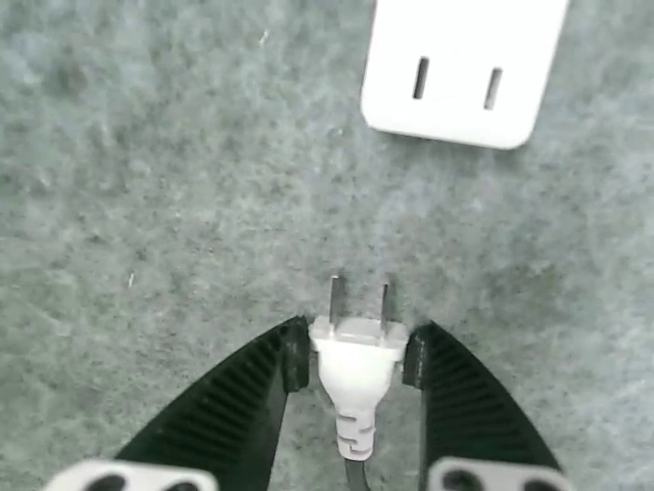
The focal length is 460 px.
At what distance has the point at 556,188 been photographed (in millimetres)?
107

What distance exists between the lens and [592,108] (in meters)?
0.099

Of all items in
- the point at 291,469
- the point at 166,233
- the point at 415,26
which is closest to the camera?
the point at 415,26

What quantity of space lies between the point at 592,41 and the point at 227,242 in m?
0.094

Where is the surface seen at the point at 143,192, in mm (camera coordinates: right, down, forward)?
(-48, -13, 115)

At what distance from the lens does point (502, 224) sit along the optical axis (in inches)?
4.40

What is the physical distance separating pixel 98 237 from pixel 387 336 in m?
0.079

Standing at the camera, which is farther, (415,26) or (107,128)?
(107,128)

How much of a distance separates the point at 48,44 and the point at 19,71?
0.40 inches

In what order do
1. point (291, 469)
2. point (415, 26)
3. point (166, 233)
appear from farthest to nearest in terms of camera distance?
point (291, 469) > point (166, 233) > point (415, 26)

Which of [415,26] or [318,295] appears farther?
[318,295]

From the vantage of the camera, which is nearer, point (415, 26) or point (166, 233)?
point (415, 26)

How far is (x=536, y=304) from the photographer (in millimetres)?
121

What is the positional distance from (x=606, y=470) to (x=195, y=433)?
131 millimetres

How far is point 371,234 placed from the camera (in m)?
0.115

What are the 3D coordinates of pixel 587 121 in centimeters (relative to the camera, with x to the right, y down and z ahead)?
(5.4, -2.7, 10.0)

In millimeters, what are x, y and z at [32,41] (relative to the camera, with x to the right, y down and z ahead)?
(-67, -45, 102)

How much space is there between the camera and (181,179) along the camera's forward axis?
0.113 meters

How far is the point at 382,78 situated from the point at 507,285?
0.215 ft

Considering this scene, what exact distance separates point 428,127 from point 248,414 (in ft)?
0.212

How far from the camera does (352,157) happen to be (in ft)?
0.353

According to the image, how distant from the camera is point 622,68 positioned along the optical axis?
9.5 cm

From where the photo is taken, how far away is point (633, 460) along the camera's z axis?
14.2 centimetres
